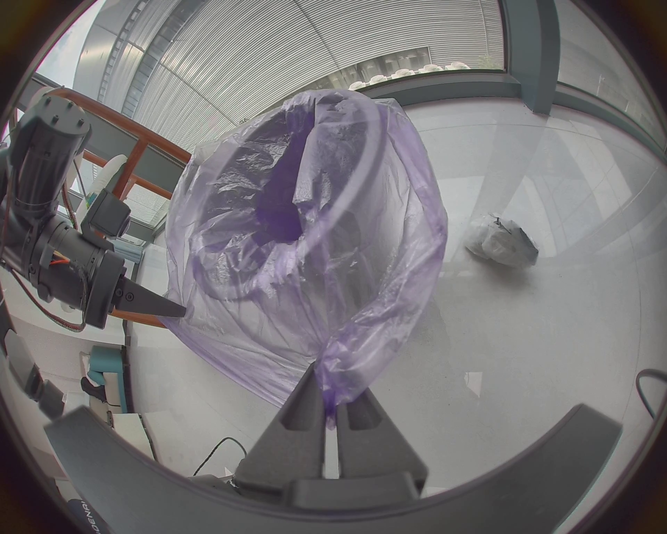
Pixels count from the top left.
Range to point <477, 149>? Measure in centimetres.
Somewhere near 27.3 cm.
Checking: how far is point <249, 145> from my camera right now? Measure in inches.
About 6.6 in.
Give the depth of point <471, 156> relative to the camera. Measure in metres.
Roughly 0.277 m from the viewpoint.
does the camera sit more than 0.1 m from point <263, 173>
Yes
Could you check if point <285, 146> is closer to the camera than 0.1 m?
No
